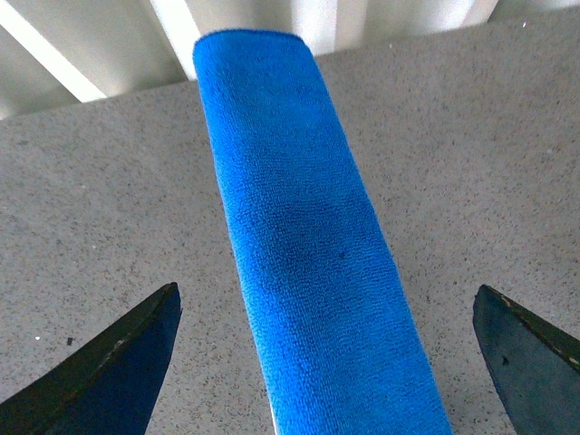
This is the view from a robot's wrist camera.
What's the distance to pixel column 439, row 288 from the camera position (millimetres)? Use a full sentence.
Pixel column 439, row 288 has a depth from the camera of 331 millimetres.
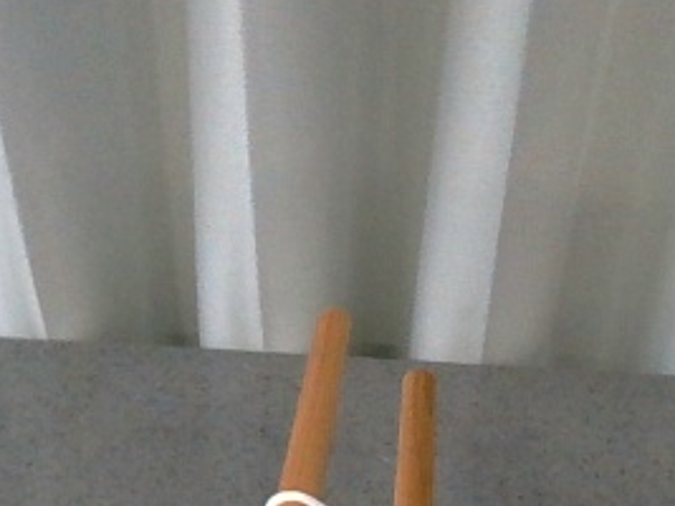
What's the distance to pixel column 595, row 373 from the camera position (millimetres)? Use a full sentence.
Pixel column 595, row 373 has a depth from the camera of 655 millimetres.
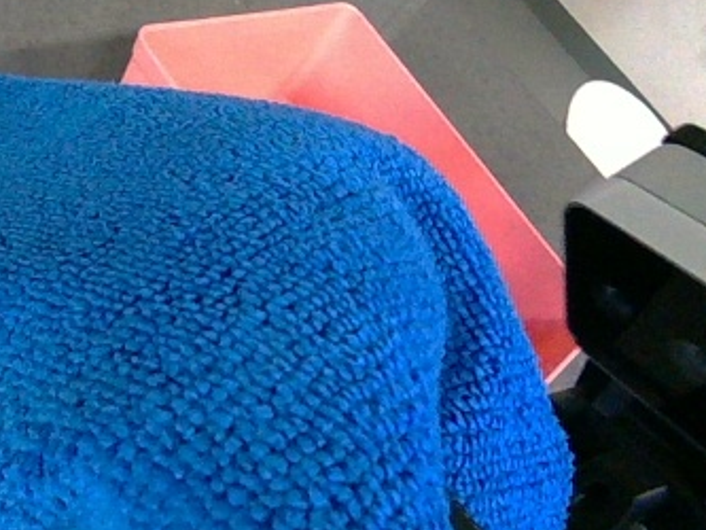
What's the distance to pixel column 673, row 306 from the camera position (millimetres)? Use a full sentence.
Pixel column 673, row 306 has a depth from the camera of 160 millimetres.
